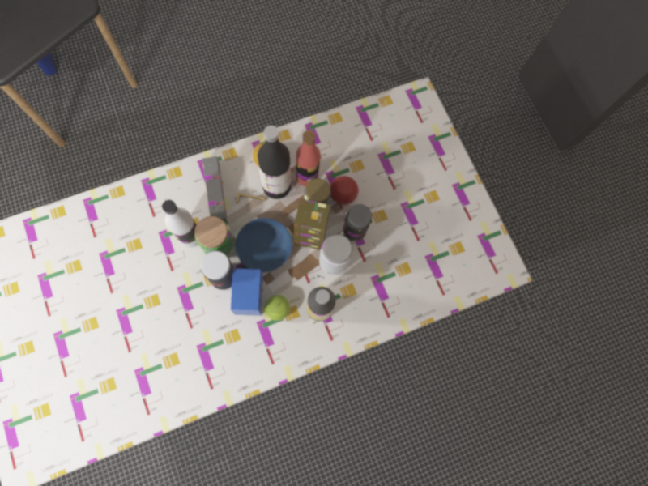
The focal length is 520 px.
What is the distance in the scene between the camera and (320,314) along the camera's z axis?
1.175 meters

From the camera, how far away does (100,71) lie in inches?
85.71

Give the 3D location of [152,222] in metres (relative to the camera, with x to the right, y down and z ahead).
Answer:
(-0.442, -0.053, 1.336)

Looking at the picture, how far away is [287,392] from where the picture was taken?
1862 mm

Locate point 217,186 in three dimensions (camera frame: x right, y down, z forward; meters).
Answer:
(-0.271, -0.143, 1.318)

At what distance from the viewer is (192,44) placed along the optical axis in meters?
2.234

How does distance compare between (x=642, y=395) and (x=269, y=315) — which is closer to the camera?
(x=269, y=315)

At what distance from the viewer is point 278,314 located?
1236 mm

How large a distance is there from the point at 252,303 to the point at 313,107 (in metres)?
1.216

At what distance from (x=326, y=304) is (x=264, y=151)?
14.51 inches

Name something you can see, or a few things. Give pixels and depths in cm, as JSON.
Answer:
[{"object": "bottle", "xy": [321, 303], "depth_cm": 113.1}, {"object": "box", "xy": [215, 188], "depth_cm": 131.7}, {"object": "jar", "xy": [218, 270], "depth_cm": 117.2}]

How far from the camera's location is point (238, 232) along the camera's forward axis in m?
1.306

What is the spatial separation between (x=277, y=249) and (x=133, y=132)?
112.4 cm

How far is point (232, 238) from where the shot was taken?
4.243ft

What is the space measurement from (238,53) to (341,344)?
4.890 ft

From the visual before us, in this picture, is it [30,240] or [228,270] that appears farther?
[30,240]

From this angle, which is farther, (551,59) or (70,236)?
(551,59)

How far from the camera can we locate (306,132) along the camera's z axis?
3.836 feet
